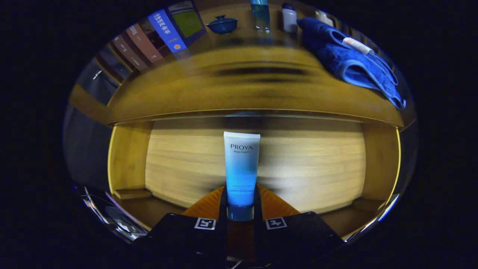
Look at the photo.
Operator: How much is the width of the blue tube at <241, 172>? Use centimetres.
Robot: 2.9cm
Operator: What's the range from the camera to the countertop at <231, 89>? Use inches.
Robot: 3.9in
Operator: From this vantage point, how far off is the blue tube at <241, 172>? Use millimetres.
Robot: 104mm
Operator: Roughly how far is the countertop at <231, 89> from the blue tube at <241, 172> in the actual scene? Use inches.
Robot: 3.3in
